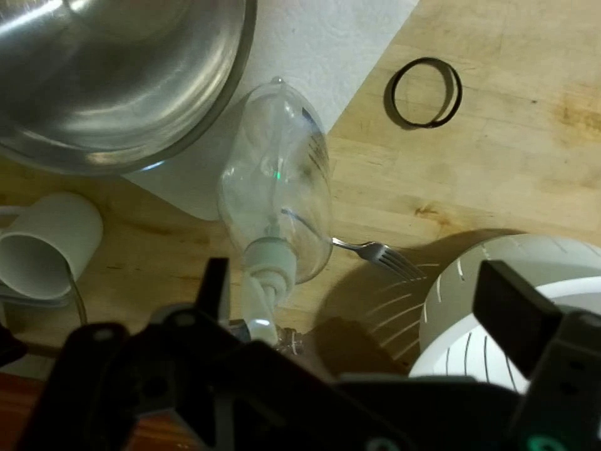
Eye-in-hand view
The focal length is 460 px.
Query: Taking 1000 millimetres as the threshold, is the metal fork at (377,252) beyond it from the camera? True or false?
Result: False
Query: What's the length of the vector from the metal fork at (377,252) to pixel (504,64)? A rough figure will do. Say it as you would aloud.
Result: Two hundred twenty millimetres
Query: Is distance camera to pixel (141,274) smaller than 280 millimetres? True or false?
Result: False
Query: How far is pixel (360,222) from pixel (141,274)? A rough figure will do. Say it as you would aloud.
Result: Two hundred seventy-one millimetres
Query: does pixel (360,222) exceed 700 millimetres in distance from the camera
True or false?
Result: False
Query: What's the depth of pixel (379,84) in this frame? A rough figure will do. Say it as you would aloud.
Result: Four hundred twenty-one millimetres
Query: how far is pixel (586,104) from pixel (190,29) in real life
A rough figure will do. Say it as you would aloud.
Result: Three hundred fifty-four millimetres
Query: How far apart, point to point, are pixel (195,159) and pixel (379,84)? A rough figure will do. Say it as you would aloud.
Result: One hundred eighty-eight millimetres
